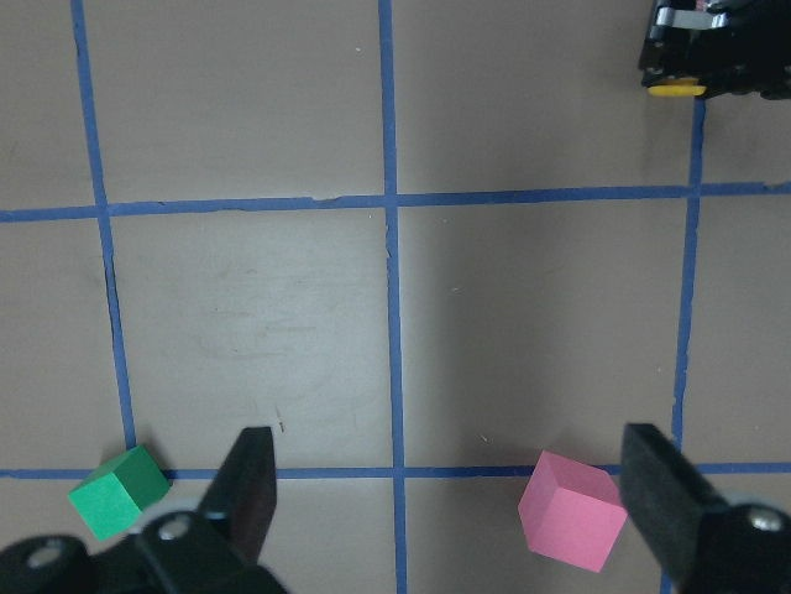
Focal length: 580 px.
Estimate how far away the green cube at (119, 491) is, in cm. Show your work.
Real size ≈ 5.0 cm
Opposite edges: (101, 467), (137, 515)
Size in the image = √((137 - 101)² + (515 - 467)²) = 60 px
Distance = focal length · real size / size in the image = 580 · 5.0 / 60 = 48.3 cm
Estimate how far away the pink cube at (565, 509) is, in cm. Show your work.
Real size ≈ 8.3 cm
Opposite edges: (523, 495), (620, 529)
Size in the image = √((620 - 523)² + (529 - 495)²) = 103 px
Distance = focal length · real size / size in the image = 580 · 8.3 / 103 = 46.7 cm
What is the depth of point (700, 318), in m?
0.474
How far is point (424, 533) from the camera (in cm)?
52.2
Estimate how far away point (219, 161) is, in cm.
46.5
